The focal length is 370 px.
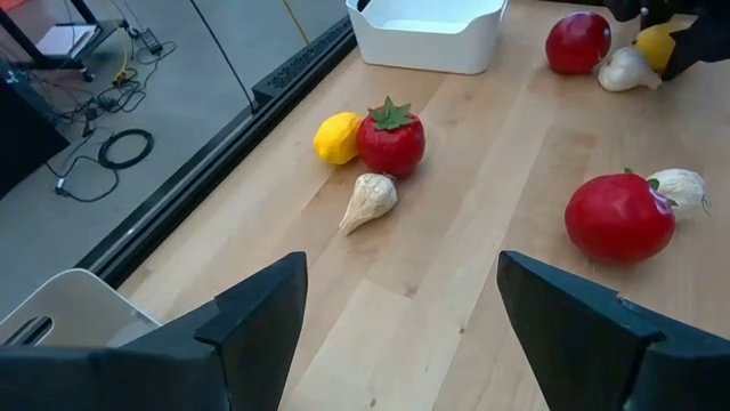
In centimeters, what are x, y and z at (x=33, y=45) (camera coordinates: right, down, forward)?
(-204.3, -100.1, 223.8)

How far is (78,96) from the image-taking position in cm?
219.2

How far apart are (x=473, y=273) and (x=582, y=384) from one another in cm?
24.5

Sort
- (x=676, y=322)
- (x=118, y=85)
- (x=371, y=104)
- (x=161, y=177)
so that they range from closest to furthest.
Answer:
(x=676, y=322) → (x=371, y=104) → (x=161, y=177) → (x=118, y=85)

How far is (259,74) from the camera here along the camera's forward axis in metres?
2.104

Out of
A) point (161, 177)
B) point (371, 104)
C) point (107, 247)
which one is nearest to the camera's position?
point (371, 104)

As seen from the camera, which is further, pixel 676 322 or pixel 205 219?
pixel 205 219

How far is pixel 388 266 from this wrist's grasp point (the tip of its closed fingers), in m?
0.217

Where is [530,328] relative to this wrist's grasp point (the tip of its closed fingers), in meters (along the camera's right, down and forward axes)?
(0.029, 0.009, -0.022)

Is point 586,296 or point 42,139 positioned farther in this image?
point 42,139

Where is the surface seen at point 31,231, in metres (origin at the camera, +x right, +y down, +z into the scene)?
(-1.458, 0.095, 1.583)

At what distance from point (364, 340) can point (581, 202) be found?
0.199 metres

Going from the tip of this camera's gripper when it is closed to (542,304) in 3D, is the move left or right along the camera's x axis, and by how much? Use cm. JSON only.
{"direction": "right", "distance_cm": 2.9}

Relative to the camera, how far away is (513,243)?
321 mm

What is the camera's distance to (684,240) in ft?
0.991

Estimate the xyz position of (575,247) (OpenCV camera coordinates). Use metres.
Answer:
(0.176, 0.032, 0.312)

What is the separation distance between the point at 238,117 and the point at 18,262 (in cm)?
109.6

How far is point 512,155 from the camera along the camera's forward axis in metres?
0.385

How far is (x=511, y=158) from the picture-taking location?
0.383 m

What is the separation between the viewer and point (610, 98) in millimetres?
417

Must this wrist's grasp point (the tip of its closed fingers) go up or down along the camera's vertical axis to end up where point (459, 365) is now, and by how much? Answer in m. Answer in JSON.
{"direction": "down", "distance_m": 0.095}

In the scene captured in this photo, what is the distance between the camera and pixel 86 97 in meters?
2.171

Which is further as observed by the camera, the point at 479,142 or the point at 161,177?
the point at 161,177

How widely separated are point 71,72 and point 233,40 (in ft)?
3.382

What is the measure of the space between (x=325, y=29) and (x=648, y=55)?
226.1cm

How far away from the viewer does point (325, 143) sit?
38.1cm

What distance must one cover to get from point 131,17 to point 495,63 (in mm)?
3135
